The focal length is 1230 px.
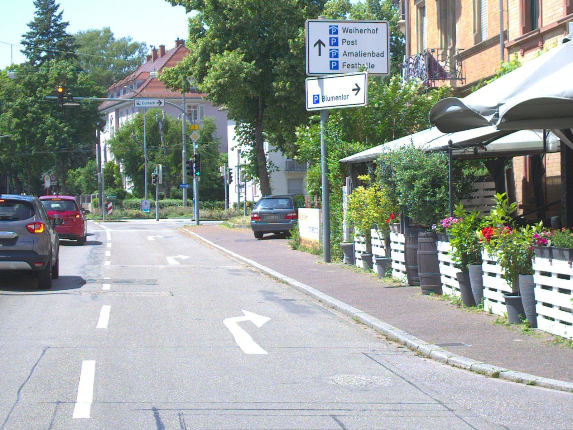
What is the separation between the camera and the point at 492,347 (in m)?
12.8

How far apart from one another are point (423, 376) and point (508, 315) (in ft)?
15.1

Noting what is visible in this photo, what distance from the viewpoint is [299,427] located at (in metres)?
8.30

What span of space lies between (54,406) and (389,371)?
11.5ft

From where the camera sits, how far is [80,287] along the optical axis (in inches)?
803

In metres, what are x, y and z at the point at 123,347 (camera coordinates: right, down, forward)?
(-1.68, 1.36, 12.70)

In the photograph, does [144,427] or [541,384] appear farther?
[541,384]

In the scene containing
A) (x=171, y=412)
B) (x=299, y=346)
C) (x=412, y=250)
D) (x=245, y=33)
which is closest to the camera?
(x=171, y=412)

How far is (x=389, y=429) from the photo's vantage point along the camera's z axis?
8362mm

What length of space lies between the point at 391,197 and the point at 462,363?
32.7 feet

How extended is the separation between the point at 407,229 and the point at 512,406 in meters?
11.5

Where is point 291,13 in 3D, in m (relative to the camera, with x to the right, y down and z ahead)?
(0.21, -8.18, 50.26)

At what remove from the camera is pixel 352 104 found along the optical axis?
2608 centimetres

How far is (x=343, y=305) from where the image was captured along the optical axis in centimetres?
1795

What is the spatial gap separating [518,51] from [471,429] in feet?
63.0

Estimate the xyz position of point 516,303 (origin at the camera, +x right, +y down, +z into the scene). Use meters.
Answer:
(2.81, 1.07, 14.99)

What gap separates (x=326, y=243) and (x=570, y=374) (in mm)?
19891

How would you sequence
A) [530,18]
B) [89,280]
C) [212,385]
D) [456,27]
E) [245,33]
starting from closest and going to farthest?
[212,385] → [89,280] → [530,18] → [456,27] → [245,33]

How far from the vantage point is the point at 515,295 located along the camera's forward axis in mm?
15404

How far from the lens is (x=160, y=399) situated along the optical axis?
9229mm

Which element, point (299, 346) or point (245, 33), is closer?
point (299, 346)

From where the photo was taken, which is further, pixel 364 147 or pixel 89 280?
pixel 364 147

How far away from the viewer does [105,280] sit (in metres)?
22.5
